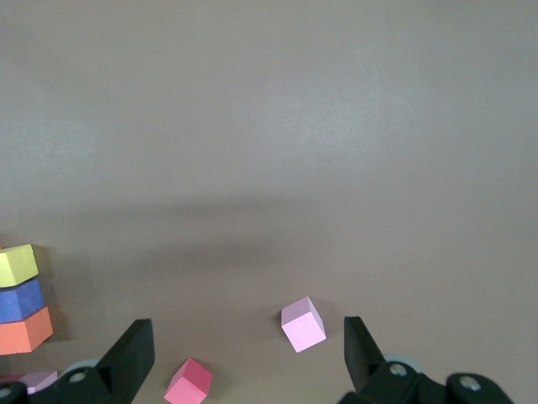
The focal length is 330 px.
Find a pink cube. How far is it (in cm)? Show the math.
Pixel: (303, 325)
Edges: (291, 304), (312, 345)
Apparent size = √((312 - 291)² + (345 - 304)²) = 46 px
Real size ≈ 8.1 cm
Distance = focal length × real size / apparent size = 330 × 8.1 / 46 = 58.1 cm
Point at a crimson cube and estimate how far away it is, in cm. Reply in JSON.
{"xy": [188, 383], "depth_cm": 59.9}
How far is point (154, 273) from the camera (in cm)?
63.1
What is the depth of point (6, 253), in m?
0.574
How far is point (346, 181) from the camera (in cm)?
59.6
